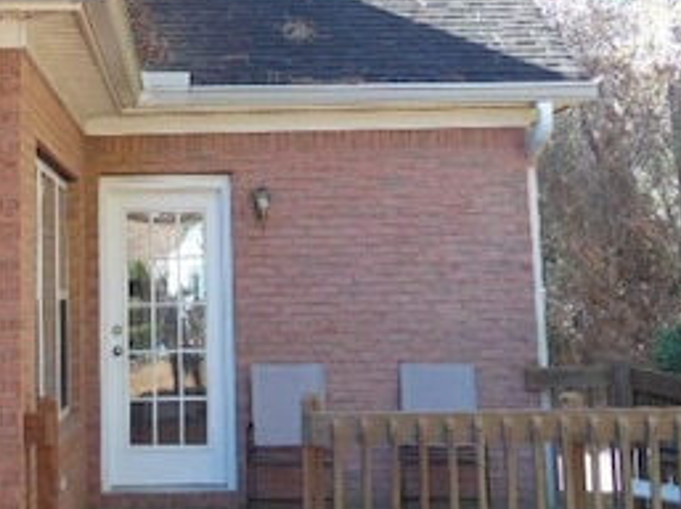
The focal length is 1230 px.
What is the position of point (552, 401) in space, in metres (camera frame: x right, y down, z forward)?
(1.42, 0.99, 9.00)

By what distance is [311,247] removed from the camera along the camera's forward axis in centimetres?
904

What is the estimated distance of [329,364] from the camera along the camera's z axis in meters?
9.02

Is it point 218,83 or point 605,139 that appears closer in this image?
point 218,83

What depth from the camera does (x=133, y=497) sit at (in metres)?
8.82

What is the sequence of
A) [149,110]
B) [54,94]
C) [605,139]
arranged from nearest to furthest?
[54,94]
[149,110]
[605,139]

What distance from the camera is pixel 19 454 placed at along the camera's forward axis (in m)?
5.44

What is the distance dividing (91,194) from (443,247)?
2.57m

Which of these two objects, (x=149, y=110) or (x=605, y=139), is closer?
(x=149, y=110)

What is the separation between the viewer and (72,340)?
328 inches

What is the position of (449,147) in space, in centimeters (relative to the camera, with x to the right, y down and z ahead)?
(78, -79, 920)

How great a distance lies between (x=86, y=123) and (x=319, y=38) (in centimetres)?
206

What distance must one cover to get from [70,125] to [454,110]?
2.90 m

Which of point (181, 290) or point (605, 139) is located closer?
point (181, 290)

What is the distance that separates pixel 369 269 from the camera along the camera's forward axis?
908 centimetres

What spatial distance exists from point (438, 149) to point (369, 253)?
3.01 feet

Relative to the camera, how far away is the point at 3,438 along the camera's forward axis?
540 cm

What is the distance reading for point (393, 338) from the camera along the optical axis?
29.8 feet

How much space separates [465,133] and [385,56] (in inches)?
32.6

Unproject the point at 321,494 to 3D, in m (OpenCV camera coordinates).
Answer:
(-0.10, 1.09, 5.89)

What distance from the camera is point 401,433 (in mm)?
5803

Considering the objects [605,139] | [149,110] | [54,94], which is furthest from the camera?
[605,139]

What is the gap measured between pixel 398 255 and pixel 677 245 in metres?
8.02
